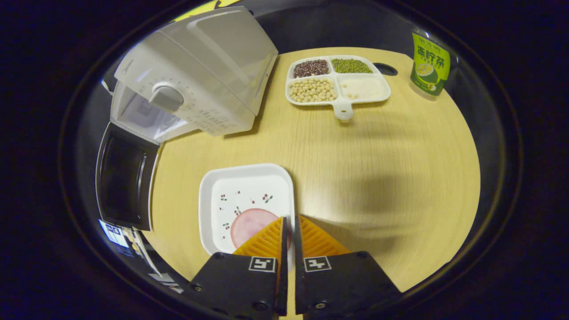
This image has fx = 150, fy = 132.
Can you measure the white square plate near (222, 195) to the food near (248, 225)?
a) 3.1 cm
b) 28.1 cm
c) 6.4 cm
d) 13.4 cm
c)

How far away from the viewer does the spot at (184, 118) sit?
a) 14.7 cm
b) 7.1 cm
a)

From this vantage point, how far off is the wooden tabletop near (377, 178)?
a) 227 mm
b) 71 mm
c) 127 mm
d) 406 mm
c)

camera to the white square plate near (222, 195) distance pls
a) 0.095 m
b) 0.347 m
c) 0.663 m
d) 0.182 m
d)

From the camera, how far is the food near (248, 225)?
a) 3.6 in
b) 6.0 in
b)

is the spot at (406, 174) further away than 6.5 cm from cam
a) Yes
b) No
a)

